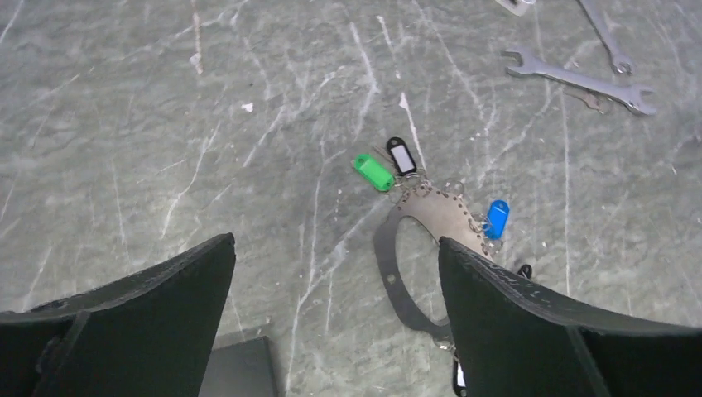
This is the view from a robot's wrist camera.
[request] Toward the green-headed key at (x=373, y=172): must the blue-headed key at (x=497, y=217) shift left or right in the frame?
[reply] Left.
[request] With respect to the image's vertical axis, is the black-headed key at (x=402, y=155) displaced down or up from the blue-headed key at (x=497, y=217)?
[reply] Up.
[request] If the goal is clearance from the black-headed key at (x=402, y=155), is the correct sideways move for the gripper right or left?
[reply] Left.
